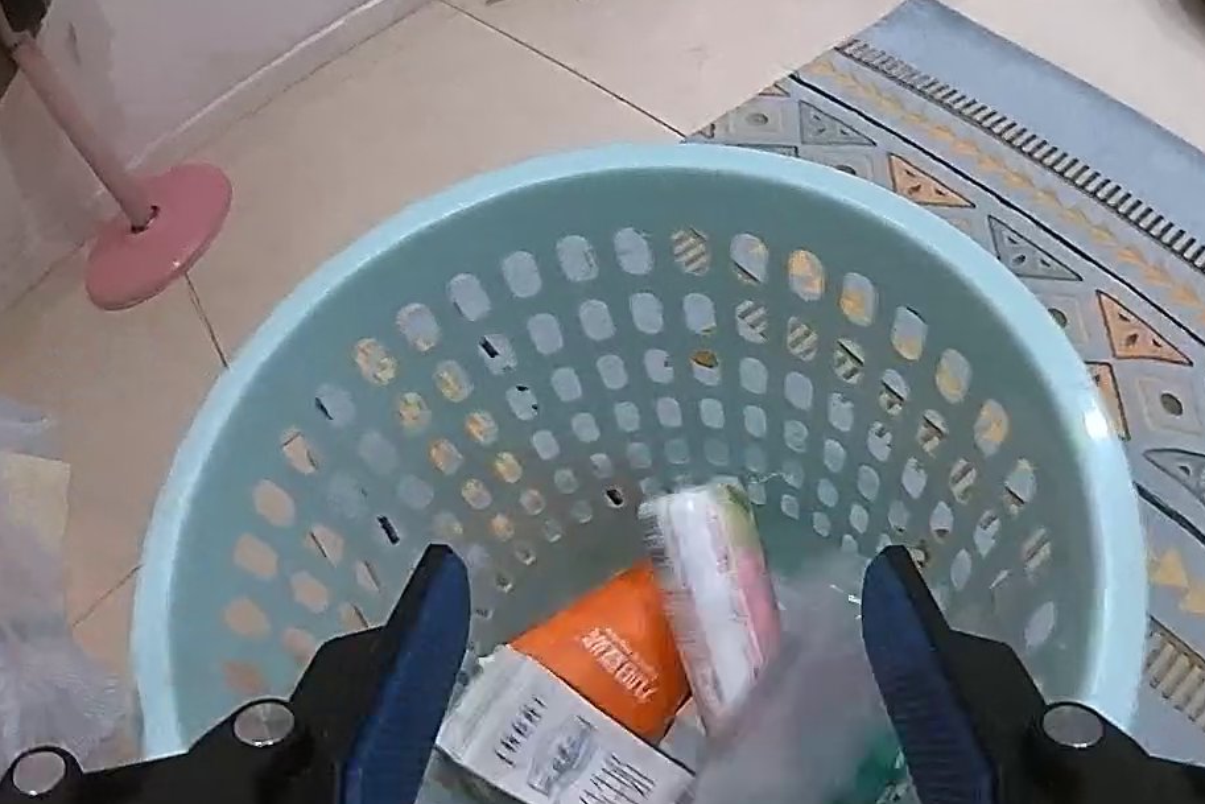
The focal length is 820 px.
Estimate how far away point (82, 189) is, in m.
1.349
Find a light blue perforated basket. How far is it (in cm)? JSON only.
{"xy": [359, 437], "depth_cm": 26.9}
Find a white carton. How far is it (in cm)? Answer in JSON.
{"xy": [570, 767], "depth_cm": 30.0}
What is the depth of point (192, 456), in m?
0.216
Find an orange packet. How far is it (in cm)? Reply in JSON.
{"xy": [610, 648], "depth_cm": 33.1}
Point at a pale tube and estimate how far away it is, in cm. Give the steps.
Location: (716, 582)
Endpoints: (689, 487), (748, 698)
Apparent size = sqrt((748 - 689)^2 + (698 - 487)^2) = 219 px
Physical size ≈ 9.2 cm
Distance = focal length * physical size / apparent size = 820 * 9.2 / 219 = 34.4 cm
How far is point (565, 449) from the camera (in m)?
0.339
